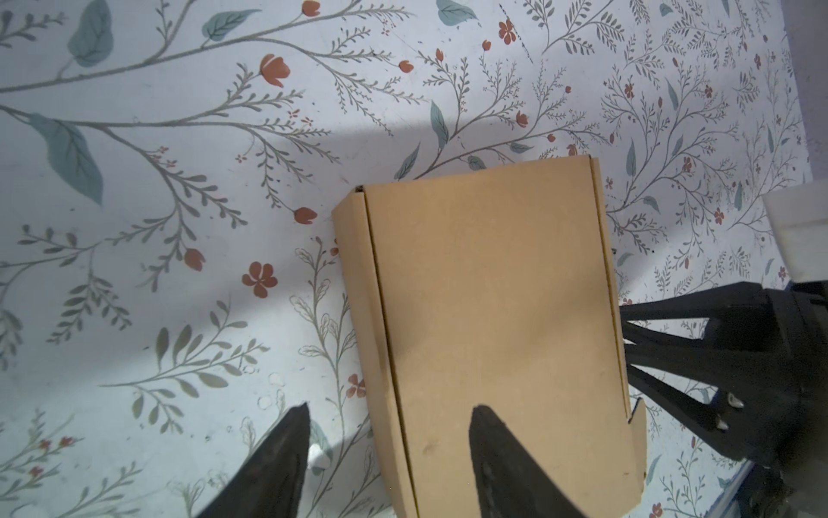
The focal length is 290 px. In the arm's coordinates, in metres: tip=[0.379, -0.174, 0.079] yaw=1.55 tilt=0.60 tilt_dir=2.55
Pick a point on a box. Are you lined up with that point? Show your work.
Box: pixel (478, 256)
Where the gripper would land, going straight down: (349, 355)
Gap right in the picture ≈ 0.052 m
Gap up in the picture ≈ 0.052 m
Picture right, in the arm's axes = (cos(yaw), sin(yaw)) = (cos(1.55), sin(1.55)) = (0.021, 1.000)
Picture up, in the arm's axes = (-sin(yaw), cos(yaw)) = (-1.000, 0.021)
Move = gap right · picture right + gap up · picture up = 0.052 · (0.021, 1.000) + 0.052 · (-1.000, 0.021) = (-0.051, 0.053) m
Goal = tip + move = (0.379, -0.174) + (-0.051, 0.053) = (0.328, -0.121) m
Length of the move = √((-0.051)² + 0.053²) = 0.074 m
Lined up (within 0.02 m)? 0.074 ≥ 0.02, so no
